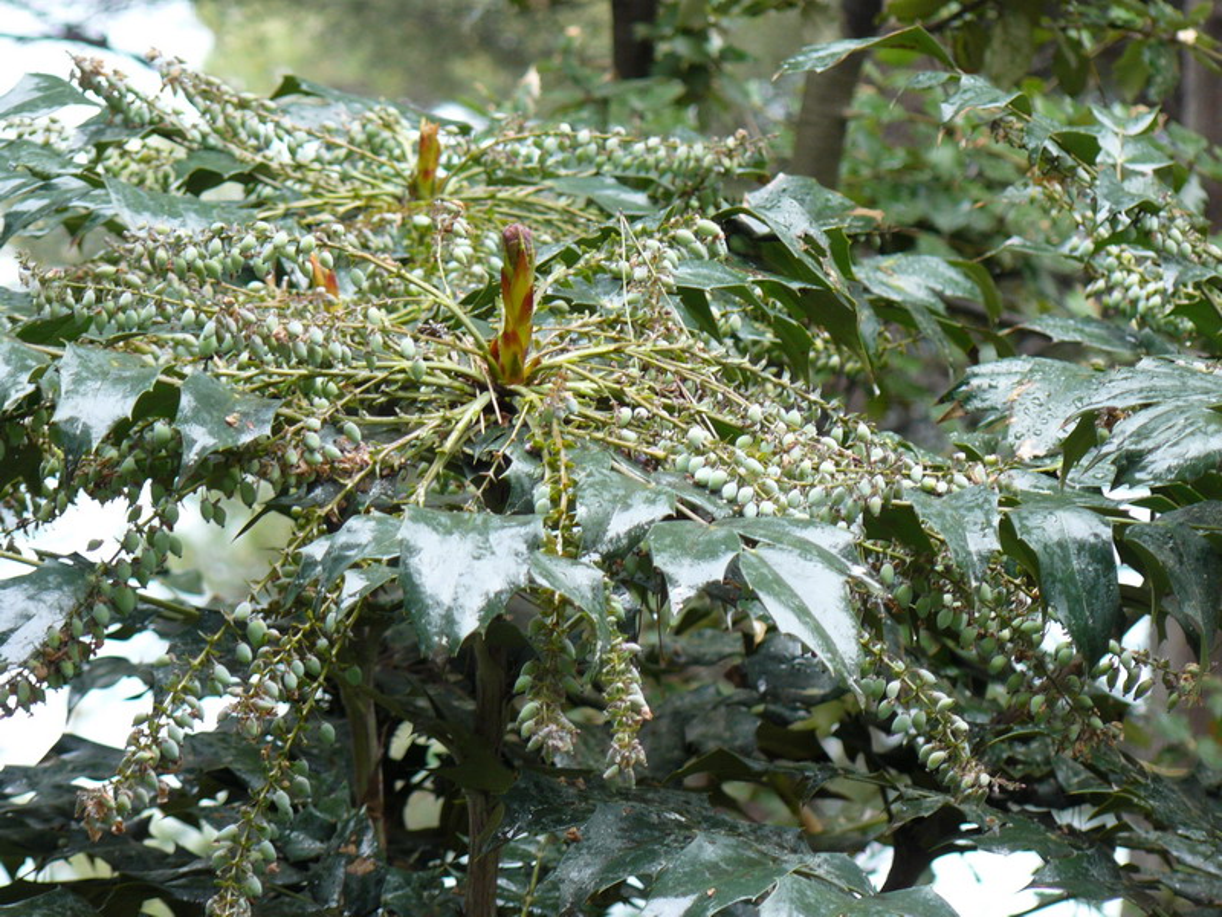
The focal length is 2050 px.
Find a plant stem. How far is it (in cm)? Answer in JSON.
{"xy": [367, 731], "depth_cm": 109.1}
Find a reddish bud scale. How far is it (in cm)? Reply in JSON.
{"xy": [515, 306], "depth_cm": 89.2}
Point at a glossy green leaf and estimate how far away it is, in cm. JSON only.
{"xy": [857, 45], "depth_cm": 107.0}
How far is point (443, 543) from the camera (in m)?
0.79
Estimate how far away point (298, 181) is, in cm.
111.7
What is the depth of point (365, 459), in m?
0.86
